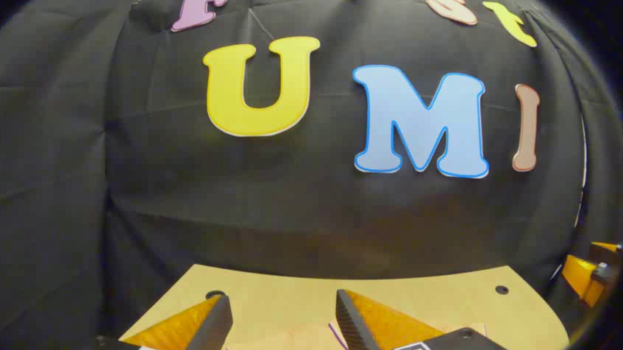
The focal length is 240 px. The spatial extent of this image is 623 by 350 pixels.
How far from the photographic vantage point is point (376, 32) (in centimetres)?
59.0

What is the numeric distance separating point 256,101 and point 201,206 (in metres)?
0.41

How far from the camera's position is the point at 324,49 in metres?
0.61

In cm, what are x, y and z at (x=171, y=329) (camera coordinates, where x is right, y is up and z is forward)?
(-6.7, -8.5, 7.6)

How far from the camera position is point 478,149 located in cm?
56.8

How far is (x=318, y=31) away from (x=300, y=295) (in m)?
0.90

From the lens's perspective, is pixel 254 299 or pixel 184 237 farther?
pixel 184 237

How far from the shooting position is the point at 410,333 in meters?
0.08

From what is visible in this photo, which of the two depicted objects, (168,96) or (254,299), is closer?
(254,299)

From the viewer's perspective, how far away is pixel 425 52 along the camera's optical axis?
1.893ft

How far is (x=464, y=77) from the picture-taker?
551 millimetres

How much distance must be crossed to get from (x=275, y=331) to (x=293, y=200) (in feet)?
1.32

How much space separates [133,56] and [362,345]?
1156 mm

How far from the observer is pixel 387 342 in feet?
0.24

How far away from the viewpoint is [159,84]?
0.66m

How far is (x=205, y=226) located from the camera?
688mm

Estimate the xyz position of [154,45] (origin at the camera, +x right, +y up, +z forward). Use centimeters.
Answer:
(-59.2, 61.0, 64.6)

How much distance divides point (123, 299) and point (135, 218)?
0.50m

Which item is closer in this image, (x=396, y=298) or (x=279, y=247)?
(x=396, y=298)

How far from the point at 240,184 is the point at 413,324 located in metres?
0.64

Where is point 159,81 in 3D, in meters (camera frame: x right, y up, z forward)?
(-0.528, 0.398, 0.655)
